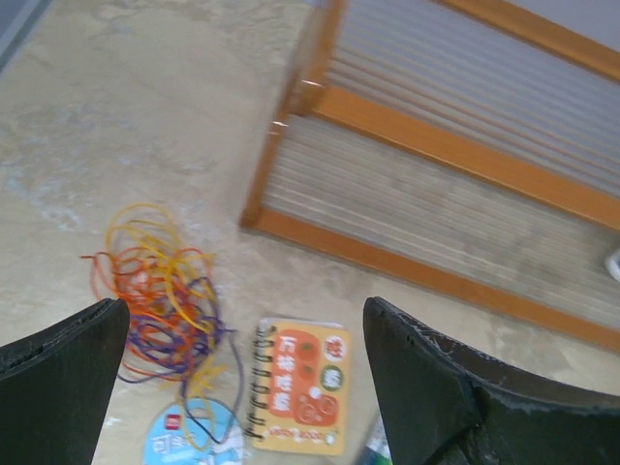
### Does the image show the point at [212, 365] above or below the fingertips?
In the image, the point at [212, 365] is below the fingertips.

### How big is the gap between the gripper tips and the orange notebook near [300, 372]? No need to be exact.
The orange notebook near [300, 372] is 23 centimeters away.

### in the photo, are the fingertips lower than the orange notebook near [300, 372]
No.

